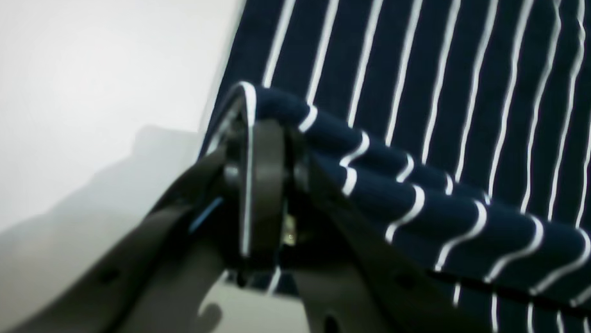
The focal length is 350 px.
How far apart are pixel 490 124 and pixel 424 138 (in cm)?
5.1

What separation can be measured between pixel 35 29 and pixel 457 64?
23.6 cm

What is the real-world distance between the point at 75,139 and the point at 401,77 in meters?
0.18

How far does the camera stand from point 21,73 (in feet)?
0.48

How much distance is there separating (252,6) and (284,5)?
1.9 centimetres

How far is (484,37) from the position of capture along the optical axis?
24.1 centimetres

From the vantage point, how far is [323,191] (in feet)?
0.29

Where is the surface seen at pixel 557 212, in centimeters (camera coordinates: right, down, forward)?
(18.7, 3.3, 26.6)

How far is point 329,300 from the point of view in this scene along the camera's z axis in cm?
7.9

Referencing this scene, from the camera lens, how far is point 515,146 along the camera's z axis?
245mm

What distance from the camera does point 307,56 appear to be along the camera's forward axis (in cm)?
19.7

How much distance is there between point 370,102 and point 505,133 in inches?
3.96

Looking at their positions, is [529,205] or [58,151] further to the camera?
[529,205]

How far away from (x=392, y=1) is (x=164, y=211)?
0.653 ft

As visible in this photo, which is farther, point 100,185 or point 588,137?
point 588,137

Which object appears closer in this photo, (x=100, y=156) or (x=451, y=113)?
(x=100, y=156)

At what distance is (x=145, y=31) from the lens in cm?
16.7

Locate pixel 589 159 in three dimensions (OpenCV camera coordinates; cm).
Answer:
(21.9, -0.5, 27.8)

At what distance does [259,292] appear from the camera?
178 mm

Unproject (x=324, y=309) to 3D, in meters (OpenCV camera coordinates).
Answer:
(0.006, 0.033, 0.082)

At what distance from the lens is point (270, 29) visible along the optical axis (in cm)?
19.1
